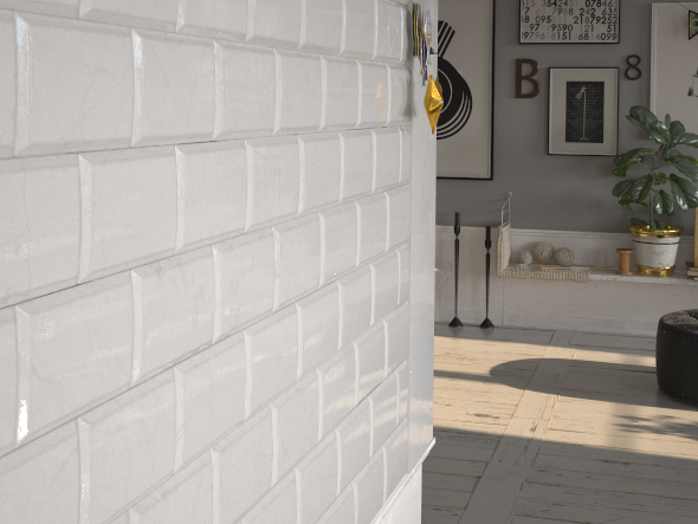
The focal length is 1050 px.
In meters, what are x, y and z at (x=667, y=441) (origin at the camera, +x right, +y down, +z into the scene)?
(1.29, 0.72, 4.32)

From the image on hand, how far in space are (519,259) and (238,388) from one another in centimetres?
506

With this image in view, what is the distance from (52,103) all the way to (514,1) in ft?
18.4

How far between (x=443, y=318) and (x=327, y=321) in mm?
4966

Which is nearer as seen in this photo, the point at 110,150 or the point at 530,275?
the point at 110,150

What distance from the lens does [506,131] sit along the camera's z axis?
20.7 feet

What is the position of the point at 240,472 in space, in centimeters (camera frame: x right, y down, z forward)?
(-13, 26, 135)

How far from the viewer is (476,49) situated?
6.26m

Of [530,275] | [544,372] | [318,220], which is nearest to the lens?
[318,220]

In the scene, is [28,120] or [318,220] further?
[318,220]

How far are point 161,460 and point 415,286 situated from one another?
1.14 m

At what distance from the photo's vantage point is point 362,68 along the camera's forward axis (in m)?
1.76

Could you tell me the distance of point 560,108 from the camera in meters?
6.16

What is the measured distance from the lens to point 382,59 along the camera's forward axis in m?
1.89

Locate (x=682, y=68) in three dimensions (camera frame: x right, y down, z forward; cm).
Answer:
(193, -112, 592)

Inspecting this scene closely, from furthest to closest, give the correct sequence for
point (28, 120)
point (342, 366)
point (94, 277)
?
point (342, 366)
point (94, 277)
point (28, 120)

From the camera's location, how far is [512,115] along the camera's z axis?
6.27m

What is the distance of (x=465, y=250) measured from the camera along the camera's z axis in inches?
255

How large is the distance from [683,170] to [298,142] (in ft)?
14.9

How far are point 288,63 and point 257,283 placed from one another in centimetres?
31

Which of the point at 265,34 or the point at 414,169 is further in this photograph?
the point at 414,169

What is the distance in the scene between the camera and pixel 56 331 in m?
0.93

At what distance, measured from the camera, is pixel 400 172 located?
2054 mm
